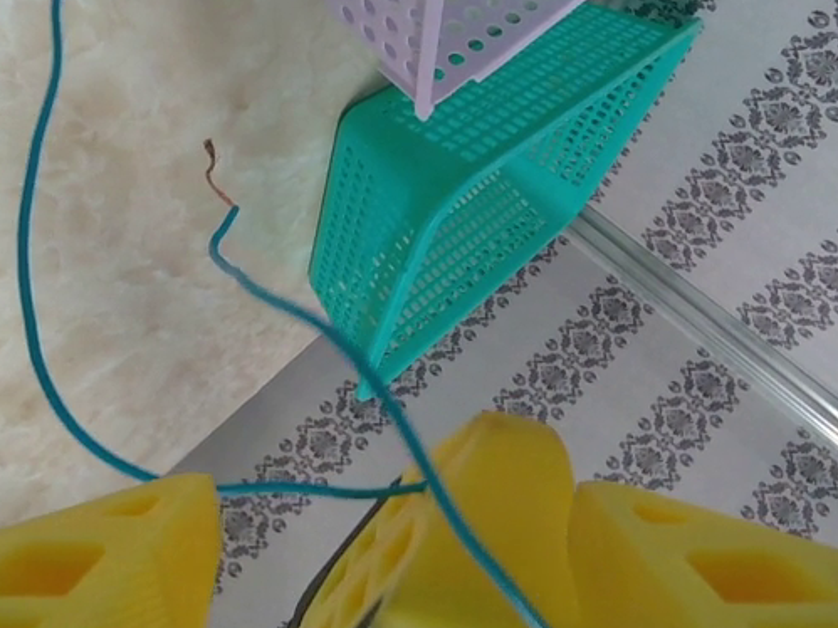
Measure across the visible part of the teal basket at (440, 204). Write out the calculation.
Physical span ≈ 32.9 cm
Opposite edges: (318, 294), (625, 15)
Apparent span = sqrt((625 - 318)^2 + (294 - 15)^2) = 415 px
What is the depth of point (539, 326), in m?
0.787
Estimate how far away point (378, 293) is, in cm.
42.8
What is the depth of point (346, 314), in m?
0.496
